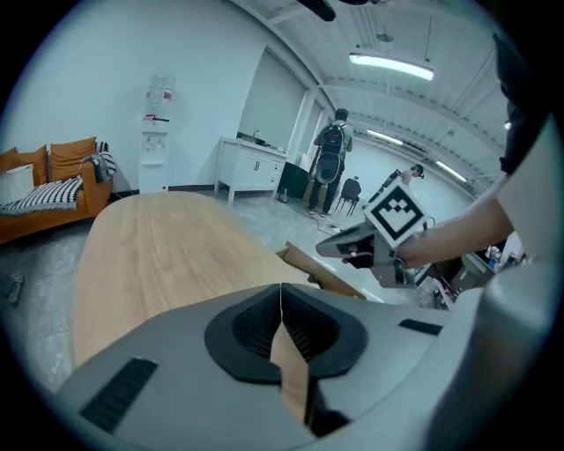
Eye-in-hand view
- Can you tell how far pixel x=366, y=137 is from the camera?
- around 156 inches
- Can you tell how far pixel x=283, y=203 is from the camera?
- around 88 inches
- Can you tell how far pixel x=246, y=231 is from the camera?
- around 18 inches
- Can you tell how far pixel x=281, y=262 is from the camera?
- around 14 inches
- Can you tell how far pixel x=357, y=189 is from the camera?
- around 101 inches
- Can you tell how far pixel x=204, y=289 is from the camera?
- around 9 inches
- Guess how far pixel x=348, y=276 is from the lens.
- around 42 inches
